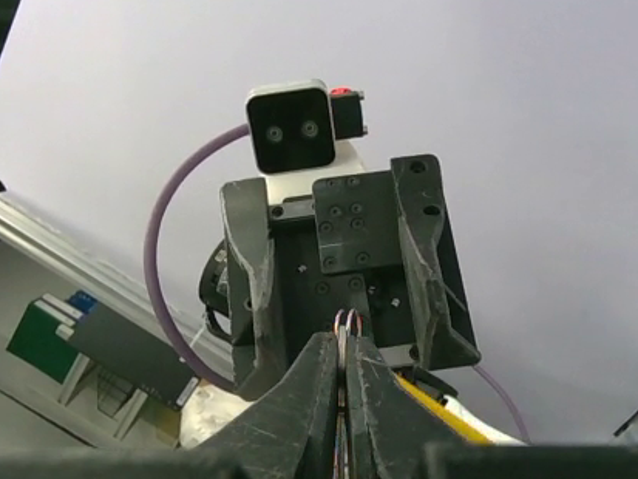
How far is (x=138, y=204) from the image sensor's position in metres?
0.786

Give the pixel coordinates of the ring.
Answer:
(351, 319)

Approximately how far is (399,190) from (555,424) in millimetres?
634

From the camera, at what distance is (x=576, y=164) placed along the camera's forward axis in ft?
2.207

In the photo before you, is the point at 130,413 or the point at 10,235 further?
the point at 130,413

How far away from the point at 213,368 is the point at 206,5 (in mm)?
445

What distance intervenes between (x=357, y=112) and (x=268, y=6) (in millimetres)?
426

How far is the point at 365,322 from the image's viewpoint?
26.7 cm

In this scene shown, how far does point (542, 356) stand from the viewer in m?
0.749

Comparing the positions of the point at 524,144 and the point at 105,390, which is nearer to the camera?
the point at 524,144

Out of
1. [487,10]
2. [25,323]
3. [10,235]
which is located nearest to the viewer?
[487,10]

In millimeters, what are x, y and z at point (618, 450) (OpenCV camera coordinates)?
(17, 12, 32)

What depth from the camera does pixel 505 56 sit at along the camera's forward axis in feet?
2.143

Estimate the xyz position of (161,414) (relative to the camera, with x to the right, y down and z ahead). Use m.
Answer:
(-0.775, 0.867, 3.003)

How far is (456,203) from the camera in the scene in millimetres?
712

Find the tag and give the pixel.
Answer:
(445,414)

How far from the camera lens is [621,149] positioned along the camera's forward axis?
65.9 cm

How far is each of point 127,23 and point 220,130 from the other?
0.157m

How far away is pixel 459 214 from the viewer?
2.346ft
